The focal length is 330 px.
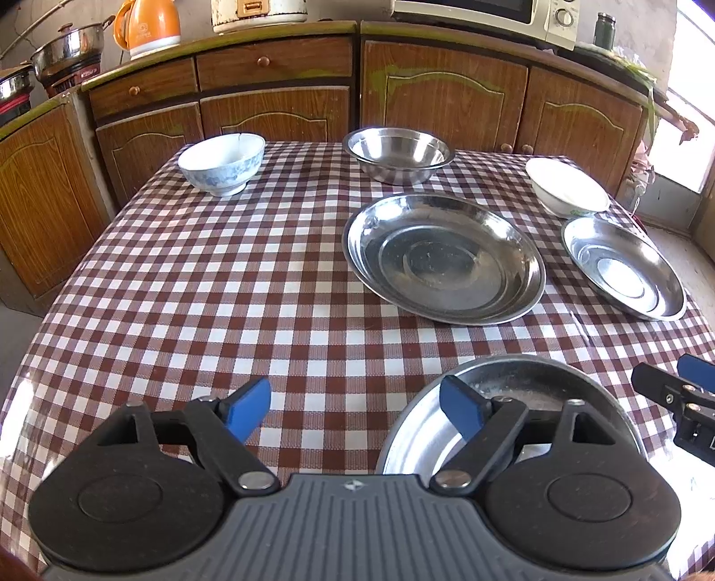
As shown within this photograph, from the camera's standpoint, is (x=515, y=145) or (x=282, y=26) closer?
(x=282, y=26)

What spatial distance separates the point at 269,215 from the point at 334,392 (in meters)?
0.255

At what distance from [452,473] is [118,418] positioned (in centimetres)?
9.0

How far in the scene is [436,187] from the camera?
0.461m

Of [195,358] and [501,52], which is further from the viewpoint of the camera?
[501,52]

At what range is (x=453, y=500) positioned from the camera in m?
0.052

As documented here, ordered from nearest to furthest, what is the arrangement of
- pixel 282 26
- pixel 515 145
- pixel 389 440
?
pixel 389 440 → pixel 282 26 → pixel 515 145

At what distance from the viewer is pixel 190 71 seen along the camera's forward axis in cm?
57.2

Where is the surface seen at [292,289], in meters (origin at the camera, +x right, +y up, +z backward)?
(-0.062, 0.014, -0.318)

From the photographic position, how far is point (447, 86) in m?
0.592

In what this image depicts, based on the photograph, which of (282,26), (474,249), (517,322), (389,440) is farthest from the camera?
(282,26)

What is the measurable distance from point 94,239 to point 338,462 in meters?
1.087

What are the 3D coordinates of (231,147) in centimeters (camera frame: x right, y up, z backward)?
(-19.5, 24.4, -45.4)

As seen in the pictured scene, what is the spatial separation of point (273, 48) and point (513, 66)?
52.7cm

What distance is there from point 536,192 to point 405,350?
1.164 ft

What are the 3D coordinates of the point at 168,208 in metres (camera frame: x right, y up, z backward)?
(-0.278, 0.141, -0.422)

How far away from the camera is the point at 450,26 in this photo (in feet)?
1.838

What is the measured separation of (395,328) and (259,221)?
225 mm

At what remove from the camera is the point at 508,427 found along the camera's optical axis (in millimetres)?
77

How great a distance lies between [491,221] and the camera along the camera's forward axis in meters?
0.365

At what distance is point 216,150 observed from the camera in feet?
1.463

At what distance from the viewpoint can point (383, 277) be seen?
0.322 m
